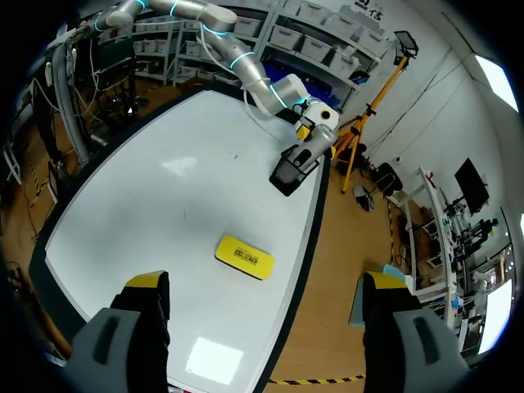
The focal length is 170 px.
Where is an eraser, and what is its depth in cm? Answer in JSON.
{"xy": [245, 257], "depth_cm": 30.6}
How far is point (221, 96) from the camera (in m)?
0.631
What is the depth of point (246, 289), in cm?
29.8
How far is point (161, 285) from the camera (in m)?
0.070
